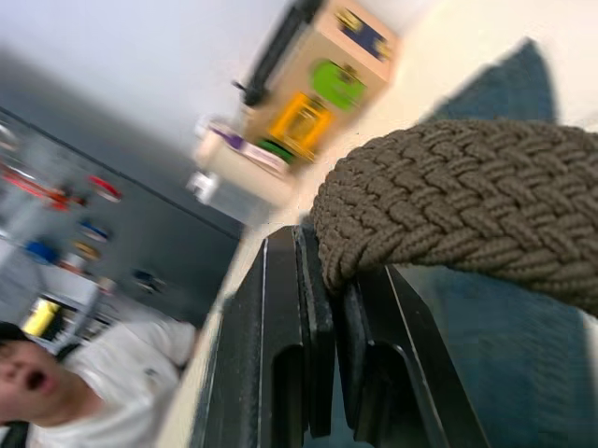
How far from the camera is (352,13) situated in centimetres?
53.0

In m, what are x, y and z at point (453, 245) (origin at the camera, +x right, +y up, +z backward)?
(0.025, -0.004, -0.058)

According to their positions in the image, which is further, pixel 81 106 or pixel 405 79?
pixel 81 106

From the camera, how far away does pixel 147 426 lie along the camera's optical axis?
3.069 ft

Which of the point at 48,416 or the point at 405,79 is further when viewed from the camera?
the point at 48,416

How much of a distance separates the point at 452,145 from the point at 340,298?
0.112ft

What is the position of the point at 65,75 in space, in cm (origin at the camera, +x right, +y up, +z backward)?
(-54.1, 34.5, -85.1)

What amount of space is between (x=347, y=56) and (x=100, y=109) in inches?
27.13

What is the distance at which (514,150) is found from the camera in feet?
0.200

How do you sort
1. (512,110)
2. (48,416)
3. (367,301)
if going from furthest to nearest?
(48,416) > (512,110) > (367,301)

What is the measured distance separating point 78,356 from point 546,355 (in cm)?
108.5

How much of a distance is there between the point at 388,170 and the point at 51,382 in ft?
3.442

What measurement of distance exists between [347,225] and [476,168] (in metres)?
0.024

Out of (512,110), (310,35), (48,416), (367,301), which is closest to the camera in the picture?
(367,301)

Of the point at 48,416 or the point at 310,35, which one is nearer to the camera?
the point at 310,35

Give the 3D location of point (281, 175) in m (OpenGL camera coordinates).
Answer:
(-0.027, 0.082, -0.651)

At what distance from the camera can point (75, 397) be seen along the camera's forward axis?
88.6cm

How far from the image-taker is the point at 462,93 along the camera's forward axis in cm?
33.2

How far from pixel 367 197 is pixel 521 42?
32.4 cm

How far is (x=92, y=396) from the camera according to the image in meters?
0.908

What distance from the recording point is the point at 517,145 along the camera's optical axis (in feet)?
0.202

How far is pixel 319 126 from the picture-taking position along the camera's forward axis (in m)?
0.598

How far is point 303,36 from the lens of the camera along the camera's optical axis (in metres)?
0.500
